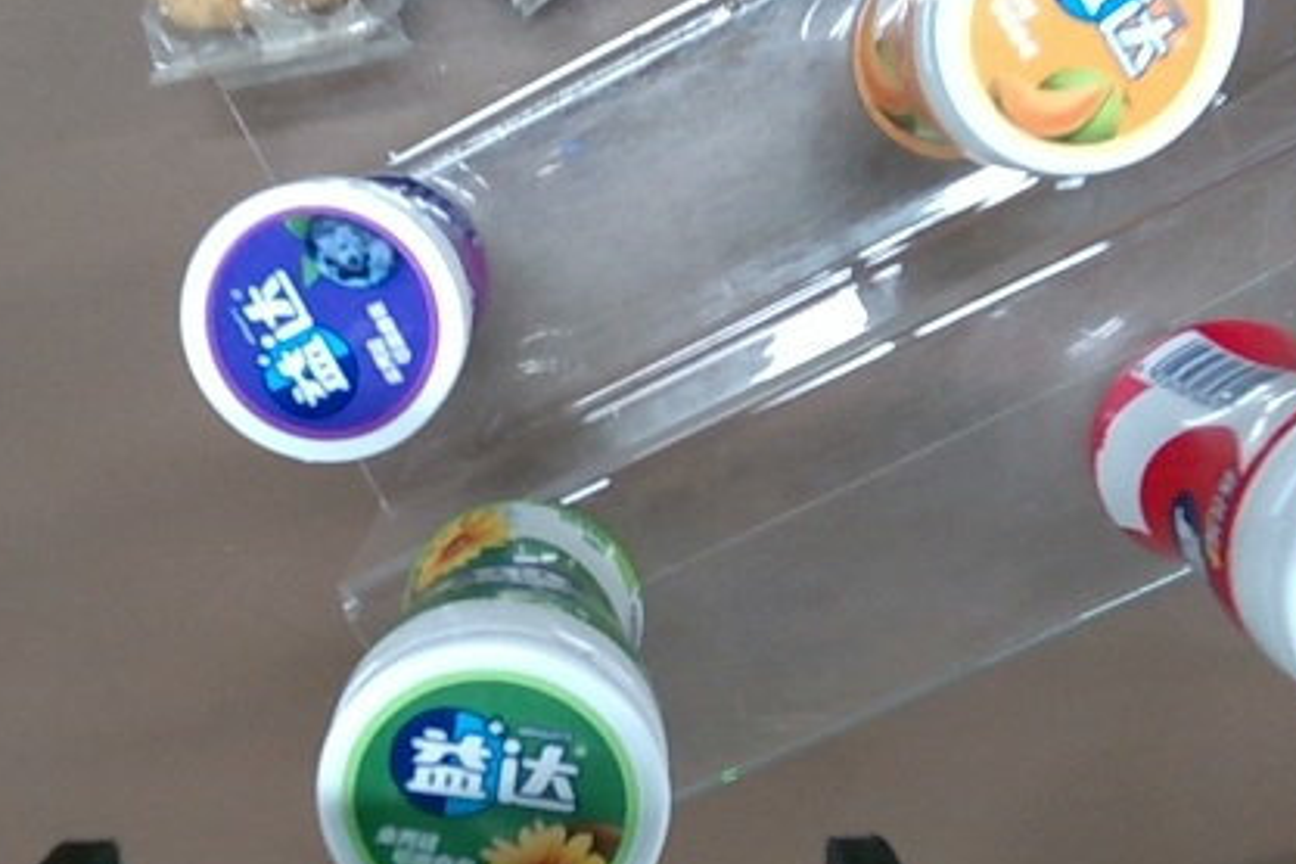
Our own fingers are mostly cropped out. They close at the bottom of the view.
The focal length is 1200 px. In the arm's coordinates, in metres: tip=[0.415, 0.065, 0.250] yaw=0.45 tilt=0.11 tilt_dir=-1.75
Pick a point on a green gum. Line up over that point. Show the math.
Green gum: pixel (489, 775)
Going straight down, the gripper lands at: (508, 755)
Error right in the picture ≈ -0.003 m
Error up in the picture ≈ -0.003 m
Picture right, in the arm's axes = (cos(yaw), sin(yaw)) = (cos(0.45), sin(0.45)) = (0.900, 0.435)
Picture up, in the arm's axes = (-sin(yaw), cos(yaw)) = (-0.435, 0.900)
Move = error right × picture right + error up × picture up = -0.003 × (0.900, 0.435) + (-0.003) × (-0.435, 0.900) = (-0.001, -0.004) m
Goal = tip + move = (0.415, 0.065) + (-0.001, -0.004) = (0.414, 0.061) m
Length of the move = √((-0.001)² + (-0.004)²) = 0.004 m
Lined up to begin with (within 0.02 m)? 0.004 < 0.02, so yes
